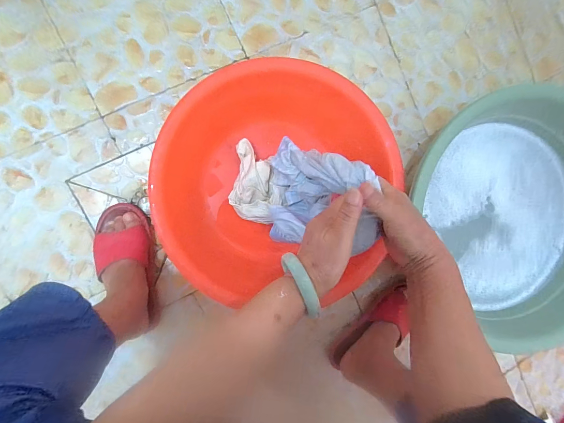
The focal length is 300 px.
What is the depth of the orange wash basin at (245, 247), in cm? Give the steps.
Edge pixels: (148, 181), (405, 181)
True span ≈ 46.8 cm
Span in pixels = 405 - 148 = 257 px
Depth = focal length × true span / span in pixels = 300 × 46.8 / 257 = 54.6 cm
